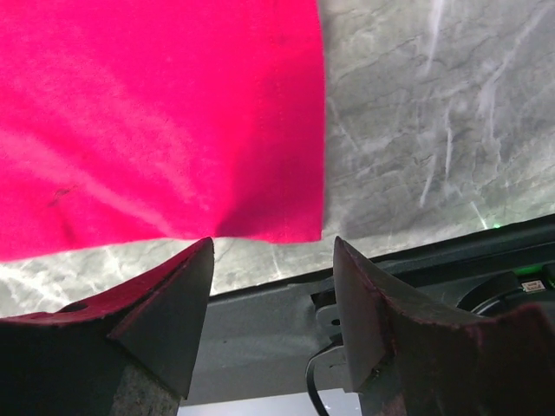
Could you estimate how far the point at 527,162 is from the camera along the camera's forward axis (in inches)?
4.90

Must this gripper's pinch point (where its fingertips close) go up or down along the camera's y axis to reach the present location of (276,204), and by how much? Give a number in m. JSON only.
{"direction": "up", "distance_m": 0.019}

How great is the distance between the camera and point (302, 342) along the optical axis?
0.211 meters

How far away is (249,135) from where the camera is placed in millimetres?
125

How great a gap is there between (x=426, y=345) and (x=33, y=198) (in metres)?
0.164

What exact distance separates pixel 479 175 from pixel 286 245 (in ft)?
0.283

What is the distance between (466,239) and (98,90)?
0.159m

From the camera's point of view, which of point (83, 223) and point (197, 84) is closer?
point (197, 84)

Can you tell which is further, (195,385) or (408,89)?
(195,385)

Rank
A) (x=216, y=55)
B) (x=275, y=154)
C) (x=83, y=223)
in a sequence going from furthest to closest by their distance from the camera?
(x=83, y=223) > (x=275, y=154) > (x=216, y=55)

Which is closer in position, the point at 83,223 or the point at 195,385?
the point at 83,223

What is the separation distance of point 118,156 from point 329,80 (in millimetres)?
86

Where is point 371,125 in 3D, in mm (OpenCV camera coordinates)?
(31, -29, 121)

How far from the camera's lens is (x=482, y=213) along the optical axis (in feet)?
0.463

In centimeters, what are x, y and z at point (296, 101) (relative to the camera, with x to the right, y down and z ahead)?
(0.4, -3.5, 11.6)

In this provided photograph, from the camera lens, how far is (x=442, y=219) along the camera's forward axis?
0.145 m

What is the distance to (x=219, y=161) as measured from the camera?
0.133 metres

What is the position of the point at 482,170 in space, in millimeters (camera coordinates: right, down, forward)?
(75, -14, 128)

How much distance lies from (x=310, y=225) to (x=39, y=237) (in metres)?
0.123

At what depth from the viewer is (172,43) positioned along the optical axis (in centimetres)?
10.6

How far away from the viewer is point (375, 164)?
130 mm

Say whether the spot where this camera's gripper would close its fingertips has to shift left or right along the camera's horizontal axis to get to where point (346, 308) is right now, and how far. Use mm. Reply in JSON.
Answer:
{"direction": "right", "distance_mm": 27}

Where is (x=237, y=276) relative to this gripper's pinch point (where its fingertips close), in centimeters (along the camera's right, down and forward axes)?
(-1.9, 1.9, 3.0)

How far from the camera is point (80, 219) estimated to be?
15.2 centimetres

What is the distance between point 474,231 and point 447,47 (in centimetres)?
8.2

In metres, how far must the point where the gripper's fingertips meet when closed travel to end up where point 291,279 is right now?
0.036

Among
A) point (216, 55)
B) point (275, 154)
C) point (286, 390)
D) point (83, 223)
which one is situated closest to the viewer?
point (216, 55)
